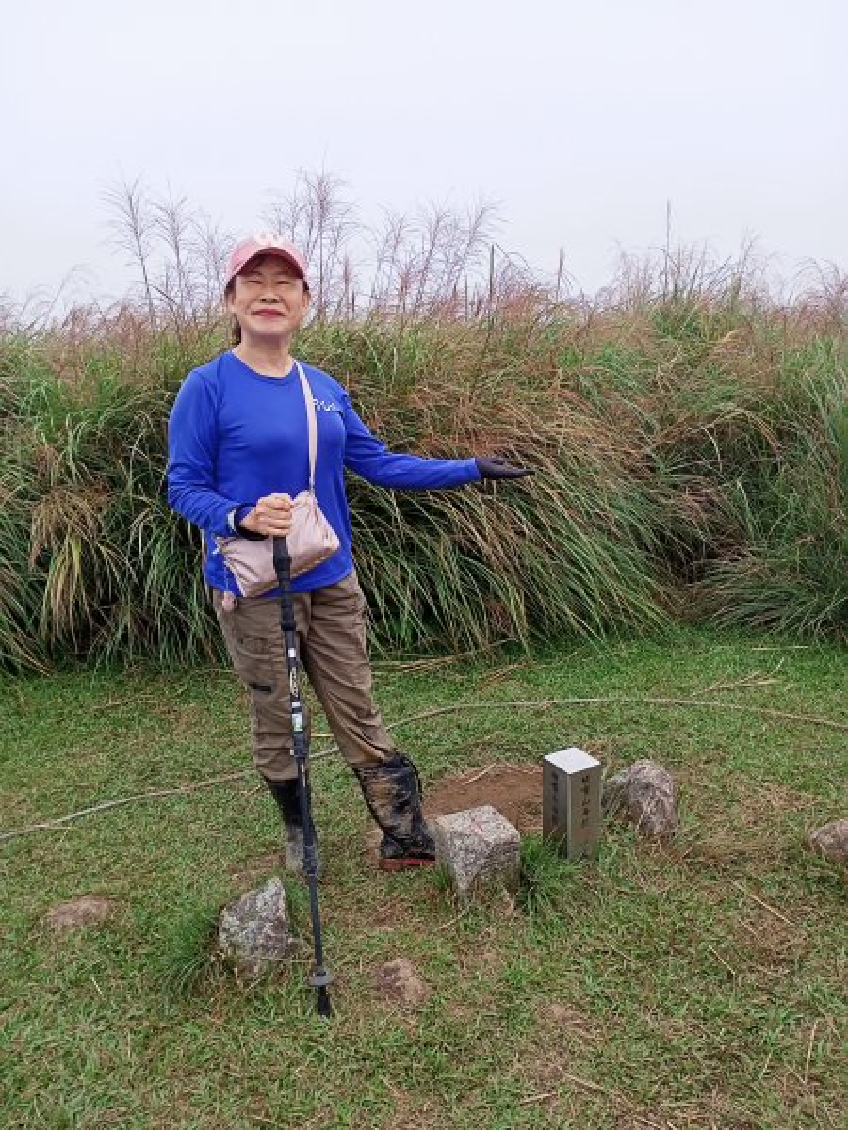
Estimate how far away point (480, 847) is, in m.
2.379
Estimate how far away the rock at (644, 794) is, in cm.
271.9
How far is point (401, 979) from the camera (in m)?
2.162
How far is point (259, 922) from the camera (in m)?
2.164
